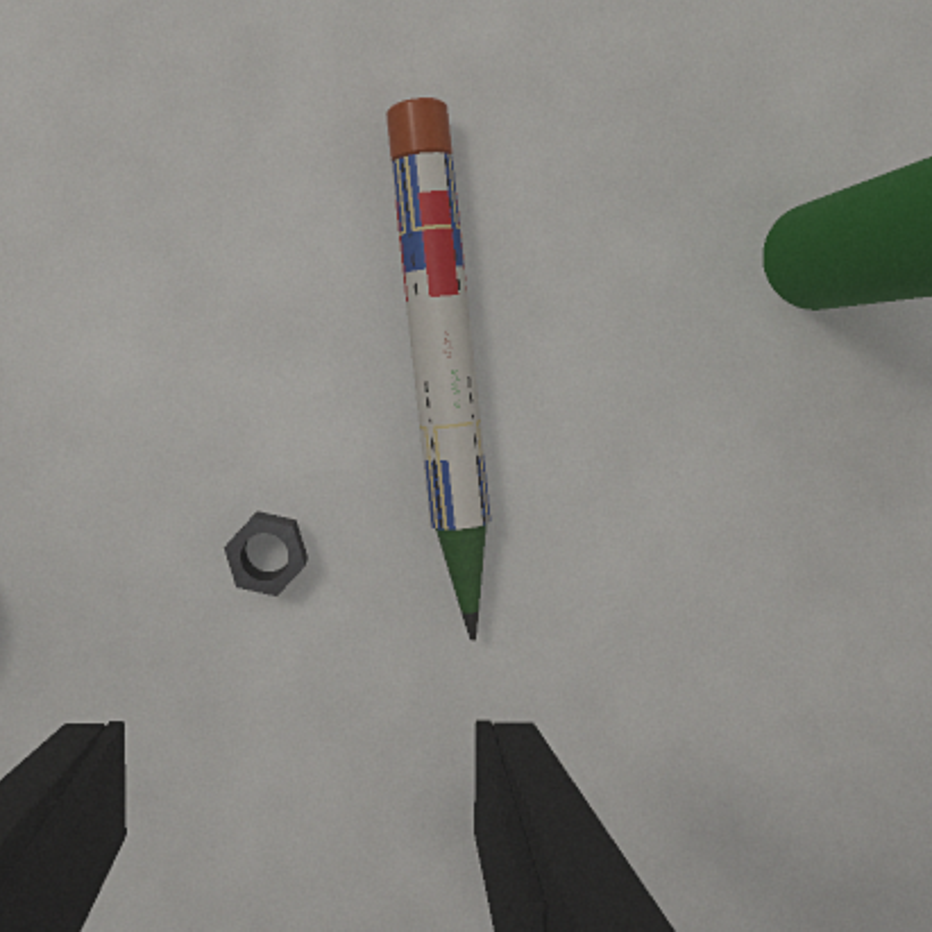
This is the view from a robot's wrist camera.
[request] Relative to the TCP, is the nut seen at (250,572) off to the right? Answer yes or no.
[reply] no
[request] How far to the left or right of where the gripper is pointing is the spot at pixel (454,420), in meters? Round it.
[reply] right 0.03 m
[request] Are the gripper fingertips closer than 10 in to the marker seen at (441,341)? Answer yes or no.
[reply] yes
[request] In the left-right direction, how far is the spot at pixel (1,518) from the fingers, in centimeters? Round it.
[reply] left 9 cm
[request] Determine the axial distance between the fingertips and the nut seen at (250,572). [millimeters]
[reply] around 104 mm
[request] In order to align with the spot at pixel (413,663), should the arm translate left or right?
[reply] right
